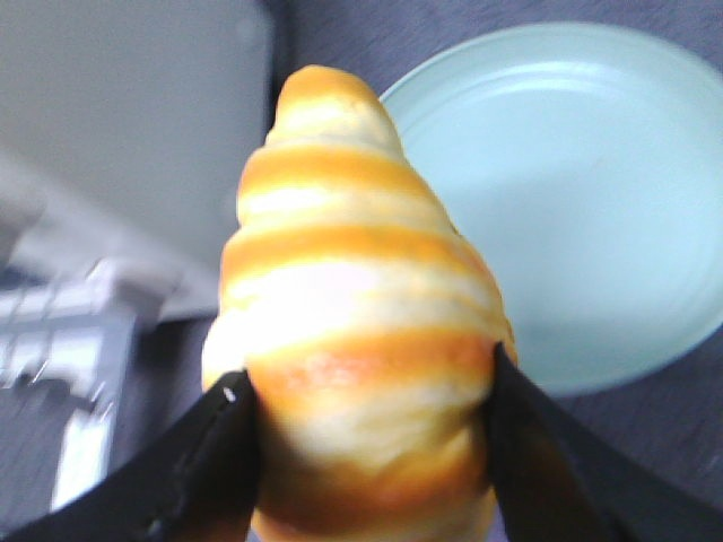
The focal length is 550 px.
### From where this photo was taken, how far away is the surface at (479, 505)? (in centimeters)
11 cm

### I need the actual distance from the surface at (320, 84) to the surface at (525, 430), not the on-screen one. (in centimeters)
10 cm

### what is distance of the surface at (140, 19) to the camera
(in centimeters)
23 cm

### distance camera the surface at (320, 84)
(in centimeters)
15 cm

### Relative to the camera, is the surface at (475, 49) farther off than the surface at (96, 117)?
yes

